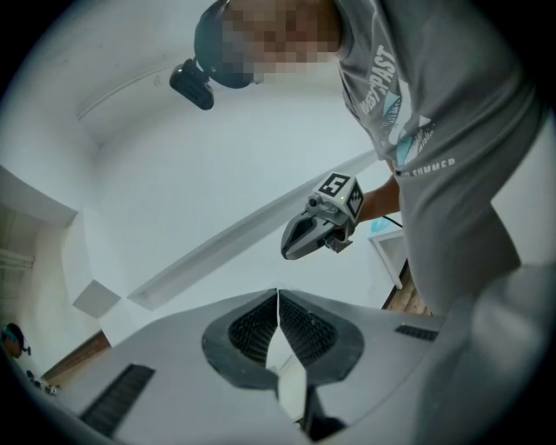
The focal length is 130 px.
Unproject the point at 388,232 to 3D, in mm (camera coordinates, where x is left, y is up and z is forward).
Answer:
(-970, -78, 955)

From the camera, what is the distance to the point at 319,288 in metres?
0.869

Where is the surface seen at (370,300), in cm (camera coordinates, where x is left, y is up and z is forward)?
(-82.0, -68.4, 93.0)

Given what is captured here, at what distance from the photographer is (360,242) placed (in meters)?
1.055

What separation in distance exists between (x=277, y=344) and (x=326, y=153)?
1489 mm

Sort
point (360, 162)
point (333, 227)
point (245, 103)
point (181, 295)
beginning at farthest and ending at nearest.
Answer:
point (360, 162), point (245, 103), point (181, 295), point (333, 227)

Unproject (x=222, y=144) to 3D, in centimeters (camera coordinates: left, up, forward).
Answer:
(38.3, 54.6, 78.6)

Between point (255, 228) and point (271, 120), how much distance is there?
91.8 cm

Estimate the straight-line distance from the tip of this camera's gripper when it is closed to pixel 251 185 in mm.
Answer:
766

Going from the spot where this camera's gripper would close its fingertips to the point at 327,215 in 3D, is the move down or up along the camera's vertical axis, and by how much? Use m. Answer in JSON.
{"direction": "up", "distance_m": 0.070}

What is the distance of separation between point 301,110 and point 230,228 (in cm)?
133.1

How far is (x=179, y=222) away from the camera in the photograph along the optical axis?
63.6cm

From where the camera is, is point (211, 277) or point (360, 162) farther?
point (360, 162)

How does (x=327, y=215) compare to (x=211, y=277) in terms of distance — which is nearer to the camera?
(x=327, y=215)

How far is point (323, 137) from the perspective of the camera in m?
1.078

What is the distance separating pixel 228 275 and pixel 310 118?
156.7 centimetres

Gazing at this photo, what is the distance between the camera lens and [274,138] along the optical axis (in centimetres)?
91.6

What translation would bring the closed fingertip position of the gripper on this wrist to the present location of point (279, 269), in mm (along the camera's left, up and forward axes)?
(2, -265, 762)

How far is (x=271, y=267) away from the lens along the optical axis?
86.6 centimetres

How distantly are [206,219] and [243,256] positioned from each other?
1.114 ft

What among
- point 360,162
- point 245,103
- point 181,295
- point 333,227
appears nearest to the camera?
point 333,227

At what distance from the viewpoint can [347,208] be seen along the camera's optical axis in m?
0.212

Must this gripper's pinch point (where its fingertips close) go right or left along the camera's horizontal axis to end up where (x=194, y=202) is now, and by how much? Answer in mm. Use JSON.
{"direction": "left", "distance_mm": 494}

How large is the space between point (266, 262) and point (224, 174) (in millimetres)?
638

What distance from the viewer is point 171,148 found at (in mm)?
677

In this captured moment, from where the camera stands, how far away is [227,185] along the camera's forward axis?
750mm

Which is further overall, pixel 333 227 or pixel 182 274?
pixel 182 274
